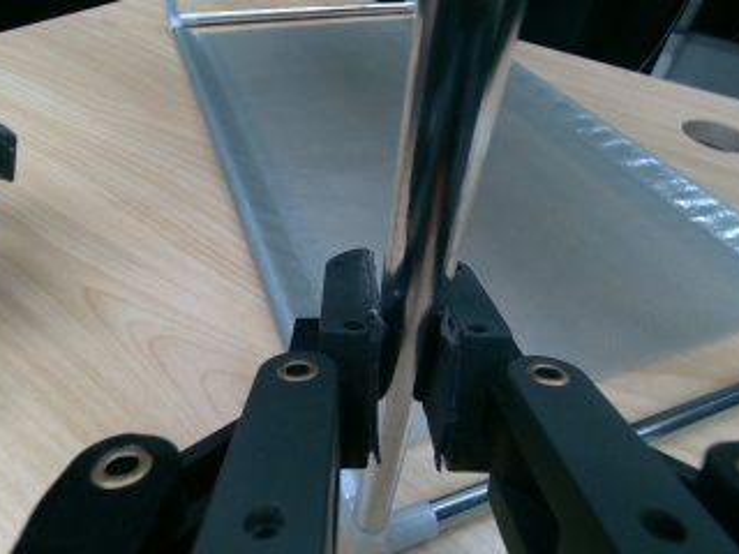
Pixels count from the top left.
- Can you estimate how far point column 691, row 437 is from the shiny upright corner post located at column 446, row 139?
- 0.192 m
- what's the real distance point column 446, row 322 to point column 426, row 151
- 0.030 m
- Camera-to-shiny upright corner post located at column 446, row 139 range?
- 0.064 m
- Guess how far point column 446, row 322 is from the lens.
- 0.083 m
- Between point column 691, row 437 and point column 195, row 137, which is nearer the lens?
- point column 691, row 437
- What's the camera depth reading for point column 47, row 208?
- 0.260 m
